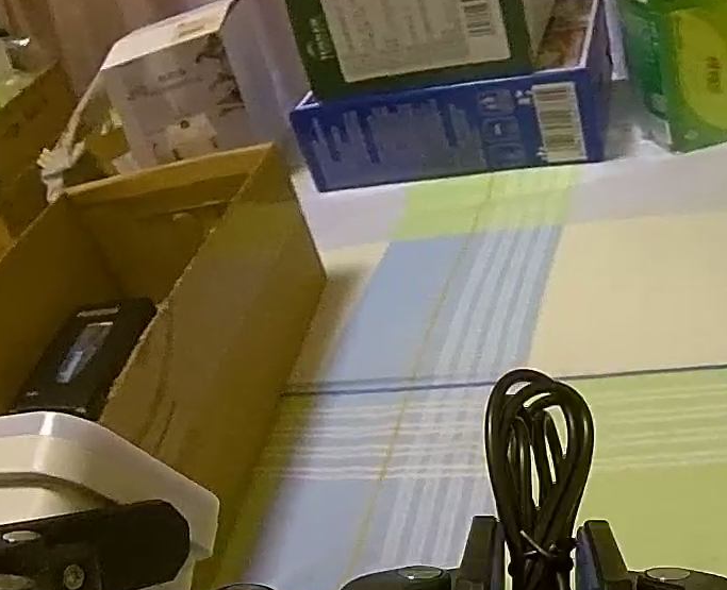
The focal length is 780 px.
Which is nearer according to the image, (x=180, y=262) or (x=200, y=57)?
(x=180, y=262)

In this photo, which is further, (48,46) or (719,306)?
(48,46)

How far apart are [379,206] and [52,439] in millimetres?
579

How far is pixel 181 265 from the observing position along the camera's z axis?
0.670 meters

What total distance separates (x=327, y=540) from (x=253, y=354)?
0.139 metres

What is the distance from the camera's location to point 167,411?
16.53 inches

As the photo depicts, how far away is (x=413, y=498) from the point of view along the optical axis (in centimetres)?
44.2

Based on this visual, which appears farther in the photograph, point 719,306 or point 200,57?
point 200,57

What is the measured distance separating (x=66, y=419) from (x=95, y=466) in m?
0.012

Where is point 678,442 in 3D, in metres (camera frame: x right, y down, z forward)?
(0.173, 0.082, 0.410)

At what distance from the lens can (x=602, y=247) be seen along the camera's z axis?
0.577 metres

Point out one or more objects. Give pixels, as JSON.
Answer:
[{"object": "cable", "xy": [539, 465]}]

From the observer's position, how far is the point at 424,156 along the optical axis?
2.386ft

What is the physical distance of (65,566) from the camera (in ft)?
0.474

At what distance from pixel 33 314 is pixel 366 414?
294 millimetres

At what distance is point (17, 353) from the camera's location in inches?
23.03

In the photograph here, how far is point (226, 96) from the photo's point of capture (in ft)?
2.524

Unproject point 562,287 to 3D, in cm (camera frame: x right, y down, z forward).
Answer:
(14.1, -0.6, 55.4)
